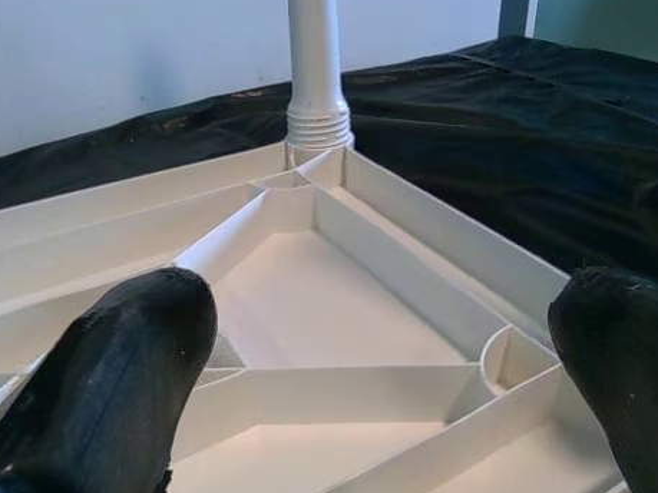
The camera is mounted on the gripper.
Point <624, 165> is at a depth of 17.1 inches.
The distance between the camera and point <89, 334> comes out to 2.8 inches.
By my estimate, point <529, 33> is 33.9 inches from the camera.
Of point <6, 307> and point <469, 419>, the camera is farther from point <6, 307>.
Measured from the camera, point <416, 235> is 13.5 inches away.
Point <320, 48> appears at a camera distance of 15.4 inches.
